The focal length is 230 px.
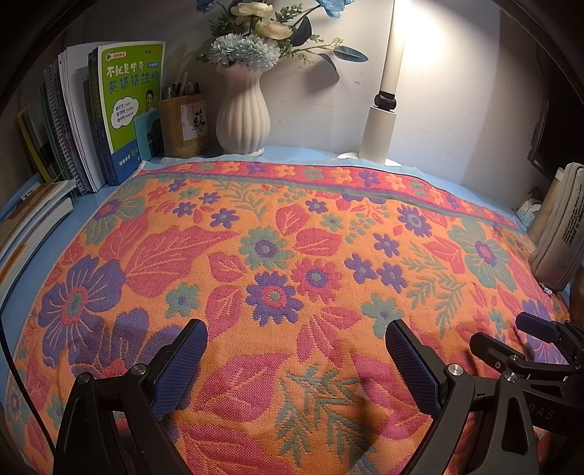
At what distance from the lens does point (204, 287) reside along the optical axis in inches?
6.10

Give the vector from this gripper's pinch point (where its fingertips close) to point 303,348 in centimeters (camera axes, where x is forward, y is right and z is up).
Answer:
(0.1, 0.6, -2.0)

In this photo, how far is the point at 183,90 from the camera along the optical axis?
280 millimetres

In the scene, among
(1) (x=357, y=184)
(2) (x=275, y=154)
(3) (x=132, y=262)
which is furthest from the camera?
(2) (x=275, y=154)

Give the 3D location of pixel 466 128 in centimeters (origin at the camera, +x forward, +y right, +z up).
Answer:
(31.1, 36.9, 27.9)

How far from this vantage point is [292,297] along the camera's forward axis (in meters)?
0.158

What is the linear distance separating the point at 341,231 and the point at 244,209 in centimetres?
10.2

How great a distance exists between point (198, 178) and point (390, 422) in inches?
12.56

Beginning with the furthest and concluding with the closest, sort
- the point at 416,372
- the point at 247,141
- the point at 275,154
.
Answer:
the point at 275,154 → the point at 247,141 → the point at 416,372

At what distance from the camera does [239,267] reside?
17.3 centimetres

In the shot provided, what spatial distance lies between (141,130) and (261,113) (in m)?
0.239

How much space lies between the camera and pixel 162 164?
0.325 meters

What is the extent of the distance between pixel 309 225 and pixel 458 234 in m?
0.204

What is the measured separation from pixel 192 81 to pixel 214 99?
0.070 m

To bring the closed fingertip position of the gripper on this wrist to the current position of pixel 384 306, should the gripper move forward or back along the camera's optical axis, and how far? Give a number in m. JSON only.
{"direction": "forward", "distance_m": 0.027}

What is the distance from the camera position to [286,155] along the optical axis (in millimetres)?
375

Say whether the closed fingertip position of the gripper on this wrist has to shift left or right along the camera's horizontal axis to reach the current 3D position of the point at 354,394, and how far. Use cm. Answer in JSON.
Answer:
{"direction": "right", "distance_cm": 3.6}

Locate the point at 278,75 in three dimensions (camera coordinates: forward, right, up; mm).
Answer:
(311, -28, 335)

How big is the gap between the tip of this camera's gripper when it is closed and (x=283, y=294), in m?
0.031

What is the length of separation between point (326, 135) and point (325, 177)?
17.5 centimetres

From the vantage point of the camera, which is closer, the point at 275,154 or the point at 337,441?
the point at 337,441

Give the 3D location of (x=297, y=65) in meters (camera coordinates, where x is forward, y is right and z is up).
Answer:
(0.293, 0.008, 0.347)

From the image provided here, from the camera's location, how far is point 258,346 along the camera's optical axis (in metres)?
0.130

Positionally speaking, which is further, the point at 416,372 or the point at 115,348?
the point at 115,348

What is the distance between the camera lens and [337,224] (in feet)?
0.733

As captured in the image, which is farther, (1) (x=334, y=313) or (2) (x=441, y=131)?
(2) (x=441, y=131)

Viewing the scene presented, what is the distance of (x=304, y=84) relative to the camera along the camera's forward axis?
0.320 m
